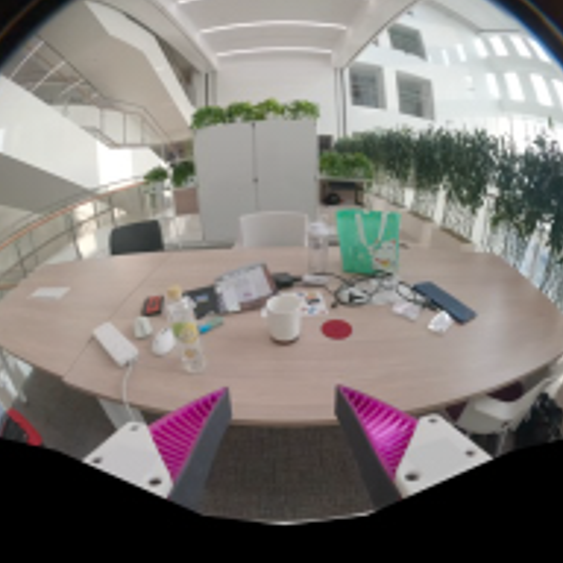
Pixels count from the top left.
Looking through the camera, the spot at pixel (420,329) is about 67.6 centimetres away.
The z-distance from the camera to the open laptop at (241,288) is 90.1 centimetres.
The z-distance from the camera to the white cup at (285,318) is 62.0 centimetres.
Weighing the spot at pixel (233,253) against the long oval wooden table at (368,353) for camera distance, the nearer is the long oval wooden table at (368,353).
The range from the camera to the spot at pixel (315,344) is 65.5 centimetres.
